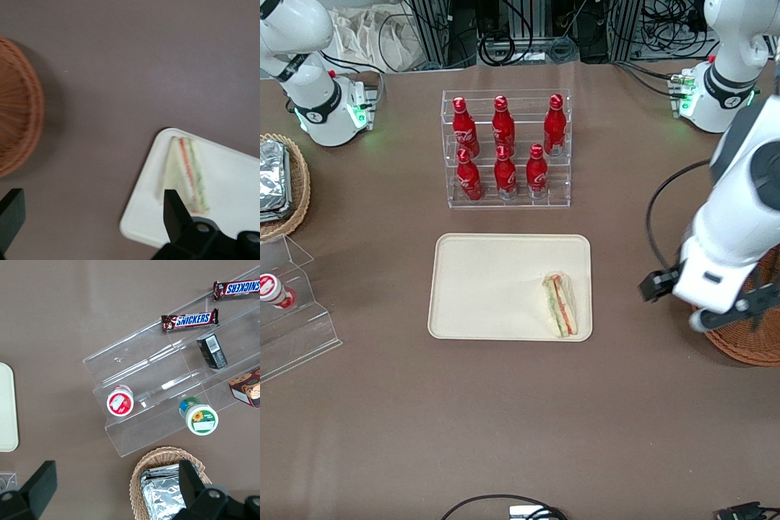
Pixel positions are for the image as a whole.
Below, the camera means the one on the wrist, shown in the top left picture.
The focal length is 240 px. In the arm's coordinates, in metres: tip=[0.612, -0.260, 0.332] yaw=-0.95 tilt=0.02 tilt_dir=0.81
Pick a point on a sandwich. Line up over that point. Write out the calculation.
Sandwich: at (185, 171)
Where the gripper would land: (107, 119)
Offset right in the image ≈ 0.164 m
Offset up in the image ≈ -0.113 m
Image right, in the arm's axes = (cos(yaw), sin(yaw)) = (cos(-0.95), sin(-0.95)) = (0.582, -0.813)
Image up, in the arm's axes = (-sin(yaw), cos(yaw)) = (0.813, 0.582)
Move = offset right * image right + offset up * image up = 0.164 * (0.582, -0.813) + (-0.113) * (0.813, 0.582) = (0.004, -0.199) m
New position = tip + move = (0.612, -0.260) + (0.004, -0.199) = (0.616, -0.459) m
Length of the move = sqrt(0.004^2 + (-0.199)^2) = 0.199 m
Lined up before moving (within 0.02 m)? 0.199 >= 0.02, so no
